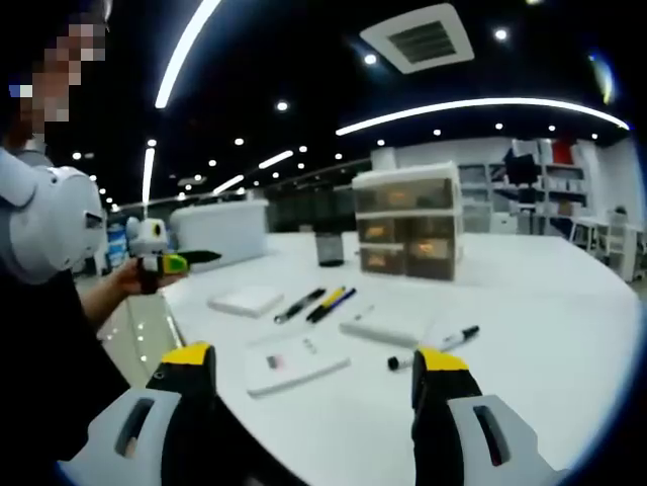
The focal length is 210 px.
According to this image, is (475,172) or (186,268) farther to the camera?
(475,172)

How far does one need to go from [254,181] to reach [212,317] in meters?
5.976

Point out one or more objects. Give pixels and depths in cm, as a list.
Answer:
- booklet [296,363]: 20.3 cm
- cup [330,249]: 60.7 cm
- marker [453,339]: 19.4 cm
- pens [325,303]: 36.4 cm
- long white case [379,330]: 24.3 cm

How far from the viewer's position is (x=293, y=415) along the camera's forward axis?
0.464 feet

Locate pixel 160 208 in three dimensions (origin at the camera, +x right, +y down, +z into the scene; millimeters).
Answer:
(-4623, -1230, 4971)

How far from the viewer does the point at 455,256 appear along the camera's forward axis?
1.148 feet

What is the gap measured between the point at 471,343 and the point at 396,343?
0.095 m

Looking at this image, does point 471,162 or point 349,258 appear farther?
point 471,162

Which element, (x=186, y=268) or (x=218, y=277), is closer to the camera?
(x=186, y=268)

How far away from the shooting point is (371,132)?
4.692 metres

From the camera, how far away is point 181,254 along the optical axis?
0.354 meters

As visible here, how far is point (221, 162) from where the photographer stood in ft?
16.340

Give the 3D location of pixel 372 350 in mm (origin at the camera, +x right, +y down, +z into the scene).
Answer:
(63, 116, 223)

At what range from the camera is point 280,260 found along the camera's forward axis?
2.631 ft

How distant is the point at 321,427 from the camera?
127 millimetres

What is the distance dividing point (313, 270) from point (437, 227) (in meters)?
0.356

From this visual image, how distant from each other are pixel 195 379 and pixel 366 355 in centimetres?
19.1

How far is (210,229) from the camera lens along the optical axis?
0.739 m
